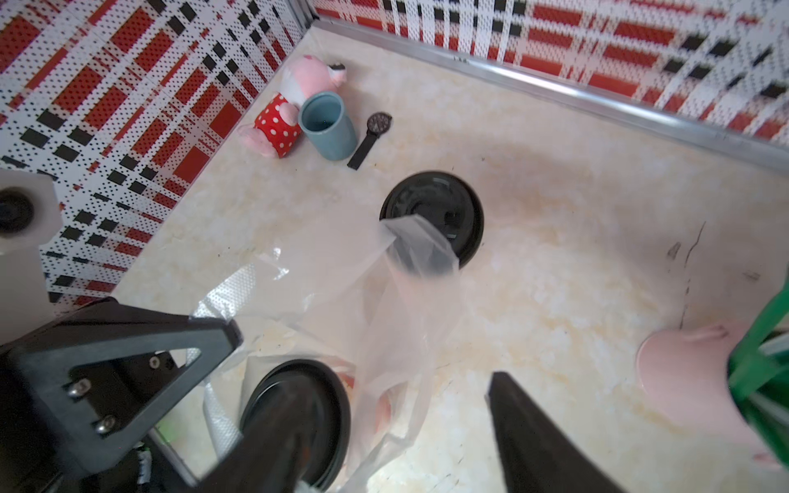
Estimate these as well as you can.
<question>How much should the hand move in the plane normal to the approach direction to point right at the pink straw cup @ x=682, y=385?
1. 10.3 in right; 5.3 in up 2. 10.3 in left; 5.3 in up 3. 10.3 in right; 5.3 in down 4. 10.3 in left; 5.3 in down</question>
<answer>3</answer>
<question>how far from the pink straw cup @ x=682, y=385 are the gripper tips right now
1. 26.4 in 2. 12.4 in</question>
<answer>2</answer>
